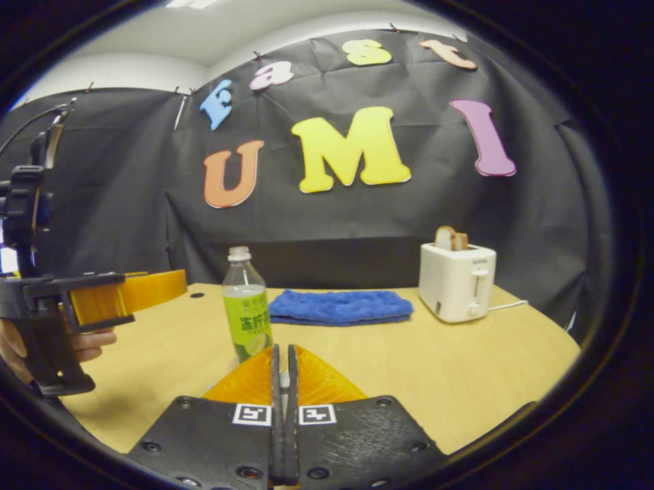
From the viewpoint of this photo, the point at (352,346) is 35.6 cm away.
Of the point at (349,150) and the point at (242,314), nearest the camera position is the point at (242,314).
In this photo, of the point at (228,184) and the point at (325,318), the more distant one is the point at (228,184).
